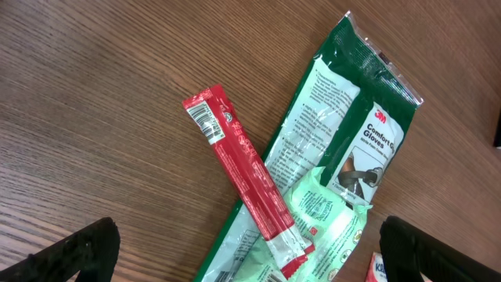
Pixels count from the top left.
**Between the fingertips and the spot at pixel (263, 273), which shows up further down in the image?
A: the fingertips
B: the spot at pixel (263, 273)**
B

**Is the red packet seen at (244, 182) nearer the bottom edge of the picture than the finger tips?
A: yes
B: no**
B

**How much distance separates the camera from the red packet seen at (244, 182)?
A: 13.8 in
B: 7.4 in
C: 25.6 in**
B

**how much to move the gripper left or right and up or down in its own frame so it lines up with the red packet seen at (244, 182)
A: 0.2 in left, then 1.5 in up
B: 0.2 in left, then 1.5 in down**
B

